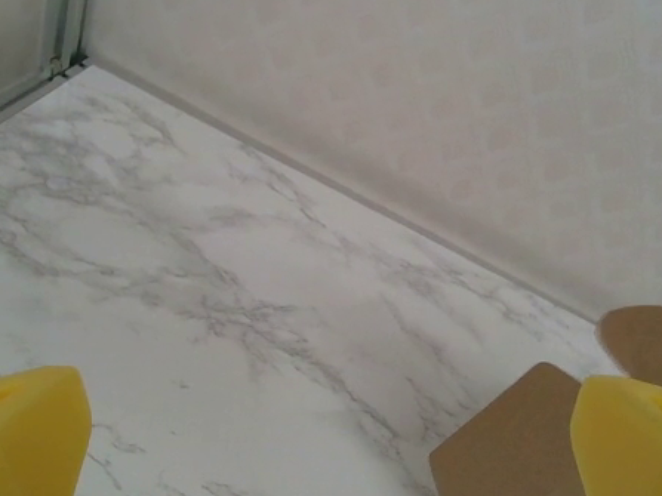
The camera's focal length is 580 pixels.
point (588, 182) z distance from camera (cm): 56.0
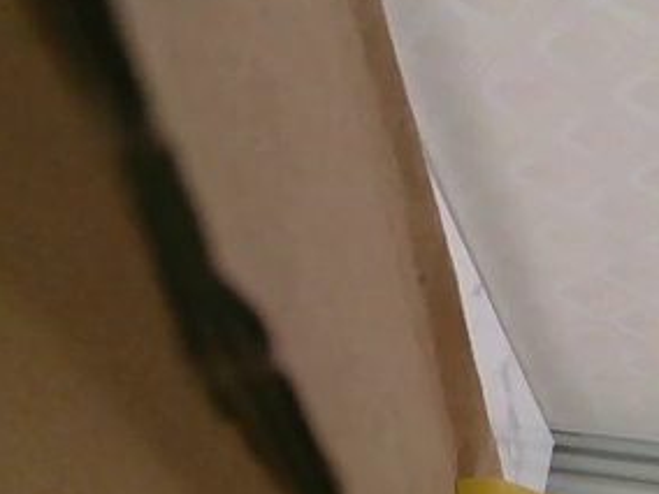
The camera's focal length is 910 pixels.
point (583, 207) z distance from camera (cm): 52.1
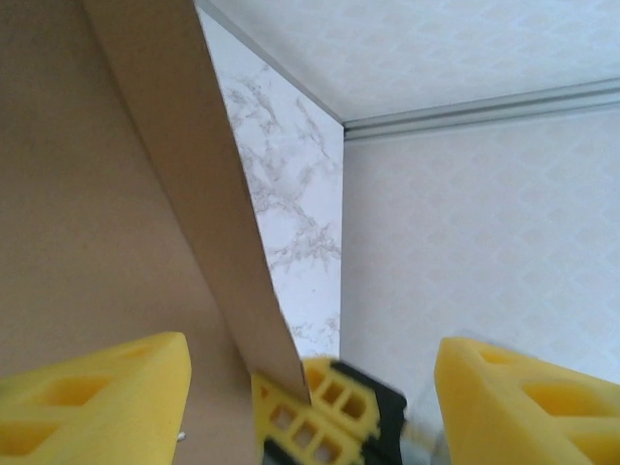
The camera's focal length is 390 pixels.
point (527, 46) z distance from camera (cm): 48.7
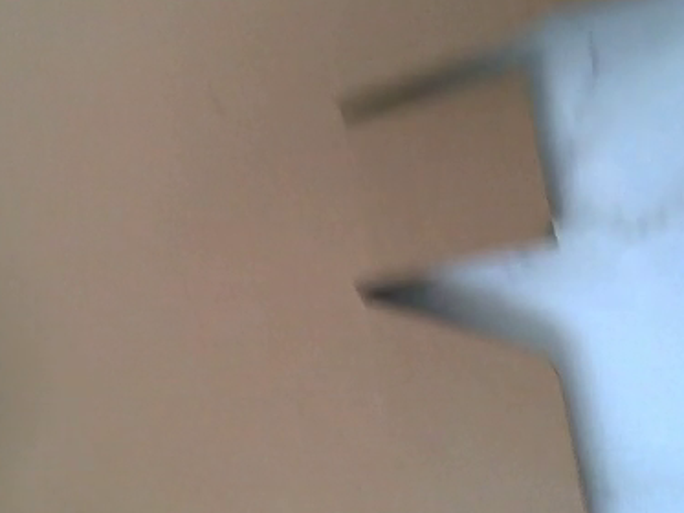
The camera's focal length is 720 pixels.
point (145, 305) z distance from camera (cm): 27.4
